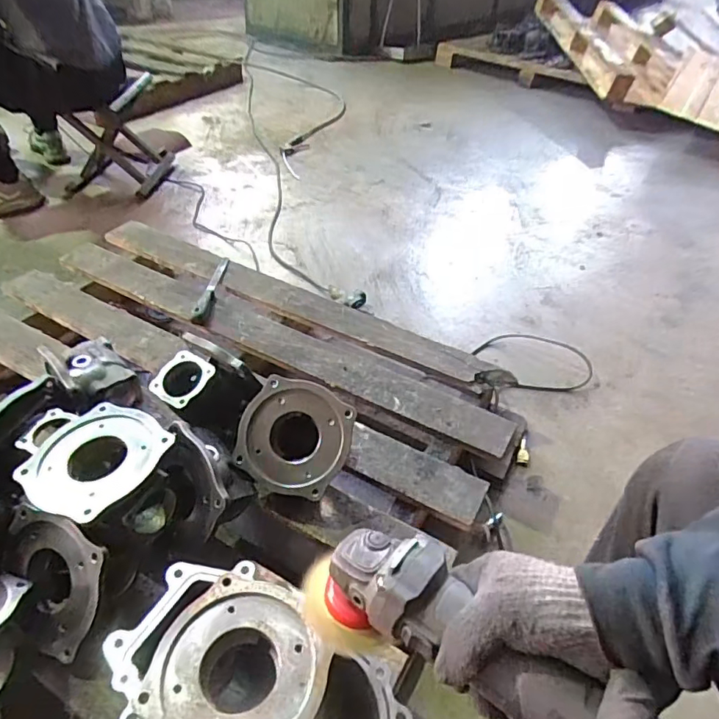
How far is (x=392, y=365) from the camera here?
1006 millimetres

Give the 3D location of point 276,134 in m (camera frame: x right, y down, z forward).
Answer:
(-0.328, -0.891, 2.096)

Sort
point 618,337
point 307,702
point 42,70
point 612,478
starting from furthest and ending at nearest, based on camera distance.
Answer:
point 42,70 > point 618,337 > point 612,478 > point 307,702

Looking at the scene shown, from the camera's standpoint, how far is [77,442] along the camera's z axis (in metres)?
0.666

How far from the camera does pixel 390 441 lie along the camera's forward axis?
86.6 centimetres

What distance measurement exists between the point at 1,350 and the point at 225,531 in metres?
0.553

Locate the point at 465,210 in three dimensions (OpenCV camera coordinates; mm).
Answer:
(325, -456, 1618)

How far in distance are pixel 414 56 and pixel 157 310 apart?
6.494 ft

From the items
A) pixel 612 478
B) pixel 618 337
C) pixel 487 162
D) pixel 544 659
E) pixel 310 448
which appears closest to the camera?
pixel 544 659

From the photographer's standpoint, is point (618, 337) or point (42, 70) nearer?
point (618, 337)

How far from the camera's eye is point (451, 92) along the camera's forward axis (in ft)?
7.534

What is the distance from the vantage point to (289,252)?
4.864ft

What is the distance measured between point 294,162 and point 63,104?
73.9 cm

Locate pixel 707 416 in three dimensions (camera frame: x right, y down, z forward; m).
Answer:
(0.697, 0.114, 1.058)

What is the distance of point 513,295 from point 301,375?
0.648m

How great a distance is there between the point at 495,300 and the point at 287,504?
0.823 m

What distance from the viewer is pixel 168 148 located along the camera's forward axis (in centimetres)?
198.8

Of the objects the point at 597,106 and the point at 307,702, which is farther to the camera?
the point at 597,106

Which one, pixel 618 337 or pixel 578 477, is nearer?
pixel 578 477

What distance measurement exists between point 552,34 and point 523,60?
16.9cm

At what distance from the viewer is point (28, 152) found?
5.994 ft

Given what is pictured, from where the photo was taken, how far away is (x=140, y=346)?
3.309 ft

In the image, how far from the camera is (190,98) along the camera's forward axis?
2.220 m
